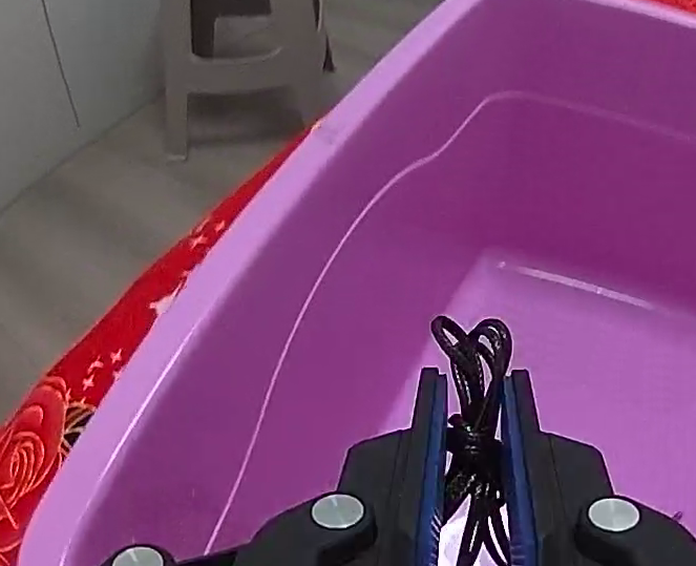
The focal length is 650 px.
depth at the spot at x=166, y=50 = 122.3 cm
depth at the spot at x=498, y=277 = 40.6 cm
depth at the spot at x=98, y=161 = 138.0 cm
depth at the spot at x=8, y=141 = 123.8 cm
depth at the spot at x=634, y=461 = 31.7 cm
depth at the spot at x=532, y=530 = 7.9 cm
